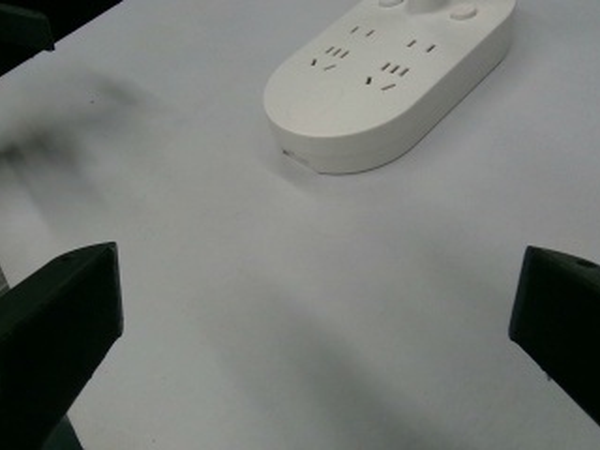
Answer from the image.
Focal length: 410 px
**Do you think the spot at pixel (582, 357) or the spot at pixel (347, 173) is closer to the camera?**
The spot at pixel (582, 357) is closest.

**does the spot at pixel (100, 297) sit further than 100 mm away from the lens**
No.

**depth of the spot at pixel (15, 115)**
389 mm from the camera.

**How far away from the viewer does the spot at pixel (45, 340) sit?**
It's 63 mm away.

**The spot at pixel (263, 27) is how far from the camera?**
Close to 363 mm.

